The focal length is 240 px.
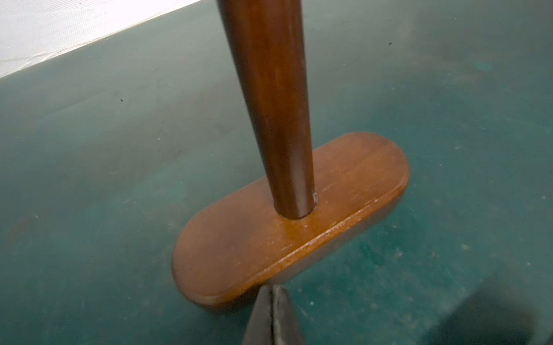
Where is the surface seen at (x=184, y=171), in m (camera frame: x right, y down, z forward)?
(-0.061, -0.001, 0.160)

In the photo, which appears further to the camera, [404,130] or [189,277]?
[404,130]

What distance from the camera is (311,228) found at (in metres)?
0.107

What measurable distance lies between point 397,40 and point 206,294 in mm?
231

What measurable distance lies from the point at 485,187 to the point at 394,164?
0.156 feet

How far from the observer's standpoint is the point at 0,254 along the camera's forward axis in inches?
5.67

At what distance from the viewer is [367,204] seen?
11.0cm

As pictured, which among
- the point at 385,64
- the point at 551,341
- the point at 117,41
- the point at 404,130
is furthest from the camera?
the point at 117,41

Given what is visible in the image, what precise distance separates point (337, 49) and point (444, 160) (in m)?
0.134

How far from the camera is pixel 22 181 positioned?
18.0 centimetres

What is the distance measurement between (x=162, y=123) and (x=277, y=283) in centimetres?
14.9

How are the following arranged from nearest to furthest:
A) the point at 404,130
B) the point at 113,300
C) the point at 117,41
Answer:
the point at 113,300, the point at 404,130, the point at 117,41

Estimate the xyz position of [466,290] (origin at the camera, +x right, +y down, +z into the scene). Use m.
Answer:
(0.075, 0.044, 0.099)

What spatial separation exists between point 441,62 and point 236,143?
0.539 feet

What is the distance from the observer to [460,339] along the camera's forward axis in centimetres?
9.1

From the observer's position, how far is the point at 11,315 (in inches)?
4.80

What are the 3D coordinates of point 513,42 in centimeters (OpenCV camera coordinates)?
(18.0, -9.3, 18.6)

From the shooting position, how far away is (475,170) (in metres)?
0.129

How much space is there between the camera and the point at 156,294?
0.383ft

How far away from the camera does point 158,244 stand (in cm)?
13.2

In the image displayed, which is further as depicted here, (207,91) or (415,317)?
(207,91)

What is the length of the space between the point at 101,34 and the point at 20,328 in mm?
360
